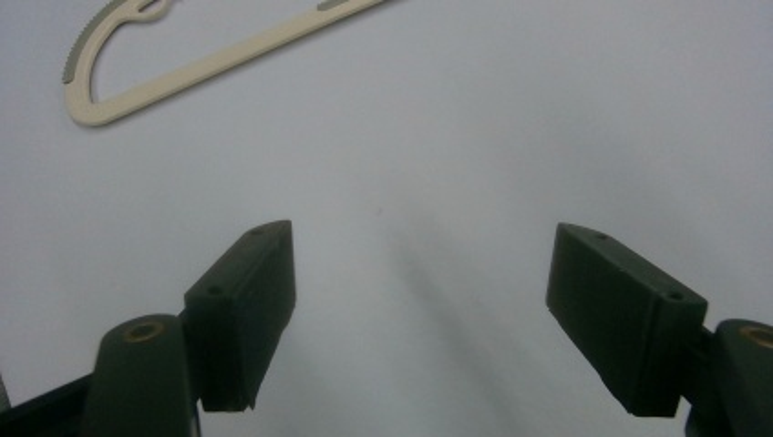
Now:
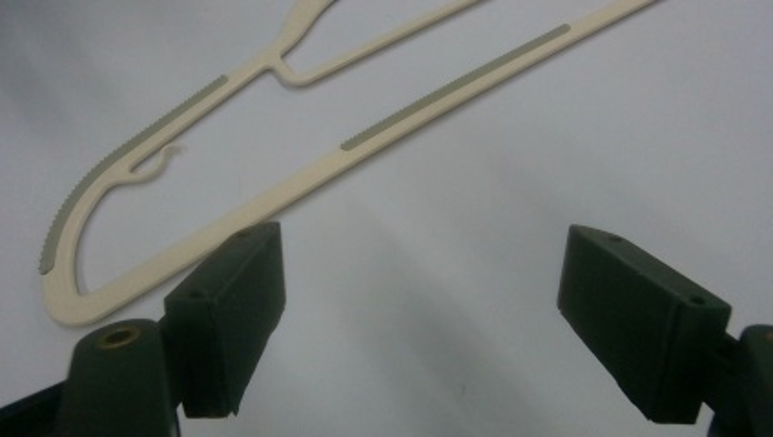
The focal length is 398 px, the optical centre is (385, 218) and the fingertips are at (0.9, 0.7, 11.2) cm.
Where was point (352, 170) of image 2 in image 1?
[324, 29]
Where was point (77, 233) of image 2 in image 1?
[93, 55]
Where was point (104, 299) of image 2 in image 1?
[112, 108]
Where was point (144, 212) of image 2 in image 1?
[148, 45]
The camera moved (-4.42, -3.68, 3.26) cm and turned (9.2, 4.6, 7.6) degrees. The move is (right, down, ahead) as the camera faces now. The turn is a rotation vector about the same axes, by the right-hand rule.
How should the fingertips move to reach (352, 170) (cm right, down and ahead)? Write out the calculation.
Match in image 1: (324, 29)
Lens distortion: small
Corrected for the turn = (324, 29) rotated by (-9.2, -4.6, -7.6) degrees = (276, 111)
Shift in x = 276 - 352 = -76 px
Pixels from centre = 276 - 385 = -109 px
Depth = (focal length × move right - pixels from centre × move ahead) / shift = (398 × (-4.42) - (-109) × 3.26) / (-76) = (-1759.16 - (-355.34)) / (-76) = -1403.82 / (-76) = 18.5 cm
Right of the camera = (x - centre x) × depth / focal length = (352 - 385) × 18.5 / 398 = -1.5 cm
Down from the camera = (y - centre y) × depth / focal length = (170 - 218) × 18.5 / 398 = -2.2 cm
Offset = (right, down, depth) - fingertips = (-1.5, -2.2, 18.5) - (0.9, 0.7, 11.2) = (-2.4, -2.9, 7.3) cm
Between the fingers? no
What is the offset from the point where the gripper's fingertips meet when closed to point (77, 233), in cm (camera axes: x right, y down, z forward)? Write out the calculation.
Match in image 1: (93, 55)
Lens distortion: small
Corrected for the turn = (93, 55) rotated by (-9.2, -4.6, -7.6) degrees = (40, 159)
Shift in y = 159 - 233 = -74 px
Pixels from centre = 159 - 218 = -59 px
Depth = (focal length × move down - pixels from centre × move ahead) / shift = (398 × (-3.68) - (-59) × 3.26) / (-74) = (-1464.64 - (-192.34)) / (-74) = -1272.3 / (-74) = 17.2 cm
Right of the camera ≈ -13.5 cm
Down from the camera ≈ 0.7 cm
Offset = (right, down, depth) - fingertips = (-13.5, 0.7, 17.2) - (0.9, 0.7, 11.2) = (-14.4, 0.0, 6.0) cm
Between the fingers? no
